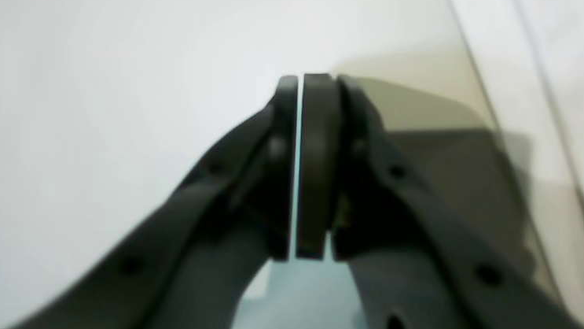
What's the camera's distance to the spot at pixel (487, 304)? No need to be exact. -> About 6 centimetres
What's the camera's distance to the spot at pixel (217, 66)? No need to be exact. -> About 15 centimetres
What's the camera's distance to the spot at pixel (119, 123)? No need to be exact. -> About 19 centimetres
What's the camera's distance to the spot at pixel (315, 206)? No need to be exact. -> About 9 centimetres
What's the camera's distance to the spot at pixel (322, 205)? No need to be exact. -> About 9 centimetres
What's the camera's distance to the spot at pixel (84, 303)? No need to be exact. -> About 6 centimetres
